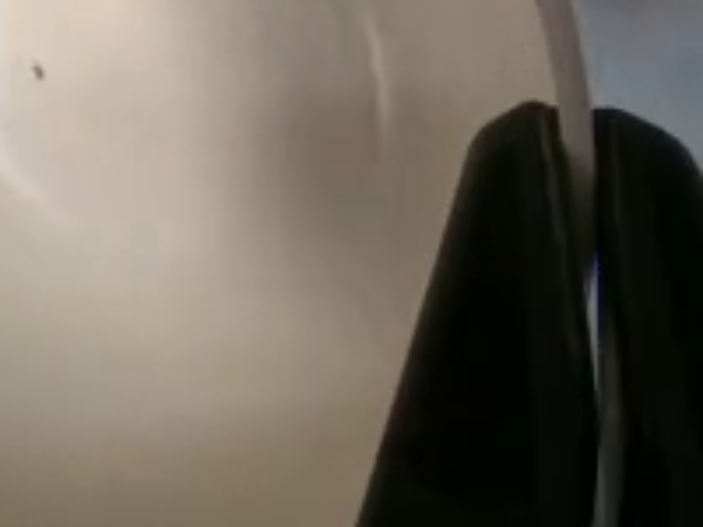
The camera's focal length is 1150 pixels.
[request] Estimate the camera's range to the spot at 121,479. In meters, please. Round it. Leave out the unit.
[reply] 0.19
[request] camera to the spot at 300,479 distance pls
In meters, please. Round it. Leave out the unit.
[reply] 0.18
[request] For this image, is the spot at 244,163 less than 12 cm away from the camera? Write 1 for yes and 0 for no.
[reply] 0
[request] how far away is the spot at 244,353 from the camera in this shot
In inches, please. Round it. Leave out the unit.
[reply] 8
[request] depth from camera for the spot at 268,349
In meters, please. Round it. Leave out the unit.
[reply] 0.19
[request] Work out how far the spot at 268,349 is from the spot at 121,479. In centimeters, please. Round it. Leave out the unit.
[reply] 3
